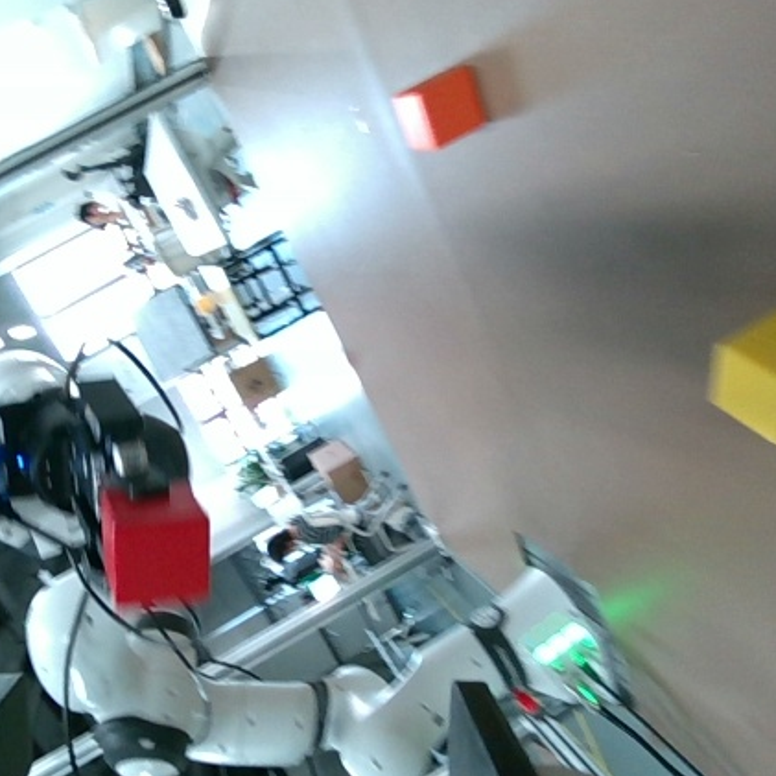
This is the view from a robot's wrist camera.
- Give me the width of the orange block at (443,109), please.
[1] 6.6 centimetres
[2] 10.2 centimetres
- [1] 6.6 centimetres
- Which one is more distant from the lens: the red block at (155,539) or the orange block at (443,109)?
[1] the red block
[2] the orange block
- [2] the orange block
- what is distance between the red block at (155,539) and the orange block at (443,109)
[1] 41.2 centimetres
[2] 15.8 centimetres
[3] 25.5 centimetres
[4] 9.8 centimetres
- [1] 41.2 centimetres
